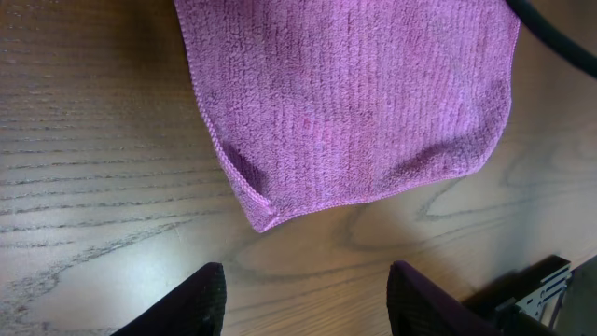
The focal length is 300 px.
the spot at x=506, y=249 depth (centimeters):
40
sensor-to-spot at x=474, y=44 distance (centimeters):
26
closer one (the spot at x=100, y=269, the spot at x=252, y=287):
spot at x=100, y=269
direct distance the spot at x=222, y=202–the spot at x=504, y=158 (centimeters):
32
d(the spot at x=252, y=287, the spot at x=506, y=249) (centimeters):
36
